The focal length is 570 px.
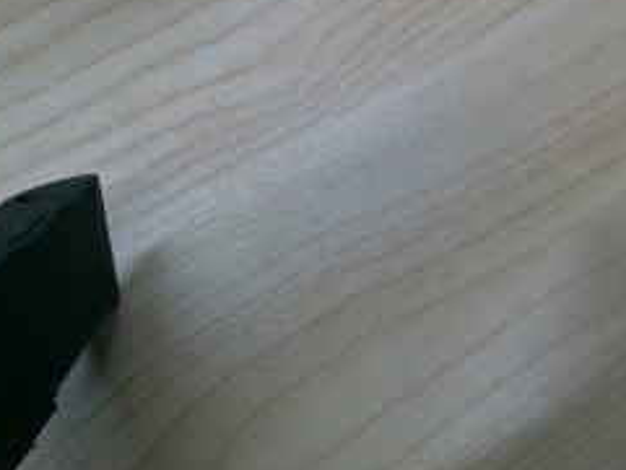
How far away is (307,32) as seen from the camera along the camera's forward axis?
0.119 m

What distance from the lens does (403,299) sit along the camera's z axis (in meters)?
0.100

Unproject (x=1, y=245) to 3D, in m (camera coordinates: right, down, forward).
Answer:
(-0.036, 0.001, 0.068)

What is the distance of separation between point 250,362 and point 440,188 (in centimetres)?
4.7

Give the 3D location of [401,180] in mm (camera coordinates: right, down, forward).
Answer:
(17, -11, 107)

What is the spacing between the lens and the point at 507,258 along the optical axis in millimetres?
101

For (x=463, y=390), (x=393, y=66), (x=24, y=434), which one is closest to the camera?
(x=24, y=434)

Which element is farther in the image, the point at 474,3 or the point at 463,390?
the point at 474,3

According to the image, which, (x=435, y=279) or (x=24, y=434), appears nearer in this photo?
(x=24, y=434)

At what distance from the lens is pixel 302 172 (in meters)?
0.109

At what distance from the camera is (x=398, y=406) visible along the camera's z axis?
9.4 centimetres

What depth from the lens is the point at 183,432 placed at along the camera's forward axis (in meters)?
0.095

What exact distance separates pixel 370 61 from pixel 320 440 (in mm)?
74

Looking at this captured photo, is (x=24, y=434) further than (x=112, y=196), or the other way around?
(x=112, y=196)

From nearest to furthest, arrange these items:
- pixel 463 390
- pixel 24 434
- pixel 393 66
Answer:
1. pixel 24 434
2. pixel 463 390
3. pixel 393 66

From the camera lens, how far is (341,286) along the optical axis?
0.332ft

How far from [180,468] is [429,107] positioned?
0.261 ft

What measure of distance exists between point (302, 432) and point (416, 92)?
2.69 inches

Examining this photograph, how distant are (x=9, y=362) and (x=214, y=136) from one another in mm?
59

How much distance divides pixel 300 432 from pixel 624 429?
5.3cm

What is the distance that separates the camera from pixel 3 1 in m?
0.126

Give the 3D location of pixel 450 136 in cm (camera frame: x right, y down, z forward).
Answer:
(2.7, -2.0, 10.9)

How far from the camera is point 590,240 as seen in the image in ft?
0.331
